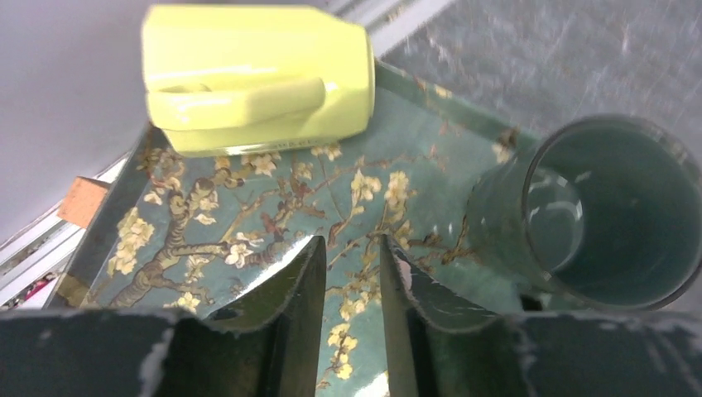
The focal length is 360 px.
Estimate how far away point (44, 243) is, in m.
0.270
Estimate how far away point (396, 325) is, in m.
0.088
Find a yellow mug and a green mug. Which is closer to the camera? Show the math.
Yellow mug: pixel (259, 70), depth ≈ 17.6 cm
Green mug: pixel (586, 208), depth ≈ 23.1 cm
Depths: 17.6 < 23.1
Closer to the camera: yellow mug
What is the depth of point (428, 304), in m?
0.080
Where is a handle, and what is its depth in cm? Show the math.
Position in the image: (210, 109)
Edges: (150, 114), (325, 96)
Apparent size = √((325 − 150)² + (114 − 96)²) = 176 px
True size ≈ 8.5 cm
Distance = focal length × true size ÷ apparent size = 360 × 8.5 ÷ 176 = 17.4 cm
